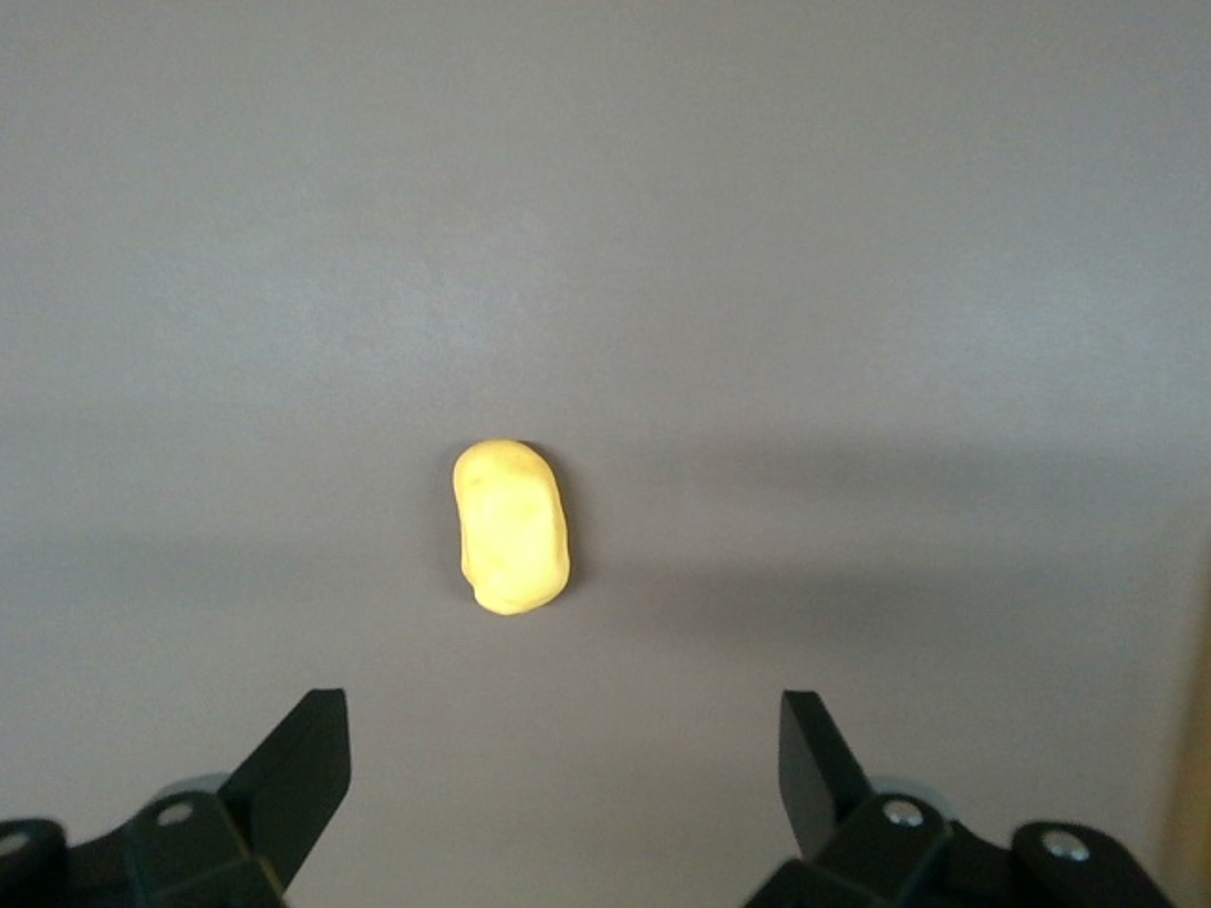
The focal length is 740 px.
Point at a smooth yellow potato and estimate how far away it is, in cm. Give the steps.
Pixel: (506, 492)
Edge pixels: (502, 438), (521, 611)
Size in pixels = √((521 − 502)² + (611 − 438)²) = 174 px
Physical size ≈ 8.9 cm
Distance from the camera = focal length × physical size / size in pixels = 740 × 8.9 / 174 = 37.9 cm
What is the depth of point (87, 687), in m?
0.44
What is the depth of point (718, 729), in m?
0.42
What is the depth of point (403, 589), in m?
0.42
